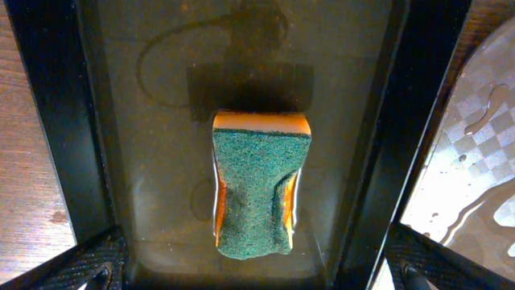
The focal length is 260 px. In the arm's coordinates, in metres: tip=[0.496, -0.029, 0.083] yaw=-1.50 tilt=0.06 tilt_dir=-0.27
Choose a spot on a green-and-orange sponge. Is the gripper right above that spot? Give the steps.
Green-and-orange sponge: at (257, 193)
Spot straight below the gripper: (255, 168)
Error right in the image ≈ 0.001 m
Error up in the image ≈ -0.017 m
Image right, in the arm's axes = (cos(yaw), sin(yaw)) = (cos(-1.50), sin(-1.50)) = (0.071, -0.997)
Image up, in the arm's axes = (-sin(yaw), cos(yaw)) = (0.997, 0.071)
Move = error right * image right + error up * image up = 0.001 * (0.071, -0.997) + (-0.017) * (0.997, 0.071) = (-0.017, -0.002) m
New position = tip + move = (0.496, -0.029) + (-0.017, -0.002) = (0.479, -0.031) m
Distance to move = sqrt((-0.017)^2 + (-0.002)^2) = 0.017 m
Lined up (within 0.02 m)? 0.017 < 0.02, so yes
